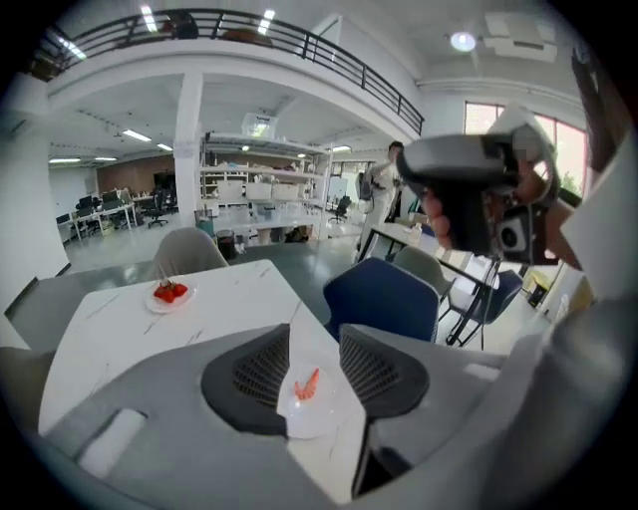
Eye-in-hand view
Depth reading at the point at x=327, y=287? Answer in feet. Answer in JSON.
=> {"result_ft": 2.0}
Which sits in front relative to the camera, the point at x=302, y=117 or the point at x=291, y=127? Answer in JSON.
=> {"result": "point at x=302, y=117"}
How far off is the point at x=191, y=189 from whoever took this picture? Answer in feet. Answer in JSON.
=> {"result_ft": 4.6}
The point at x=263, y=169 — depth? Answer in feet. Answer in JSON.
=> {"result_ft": 6.0}
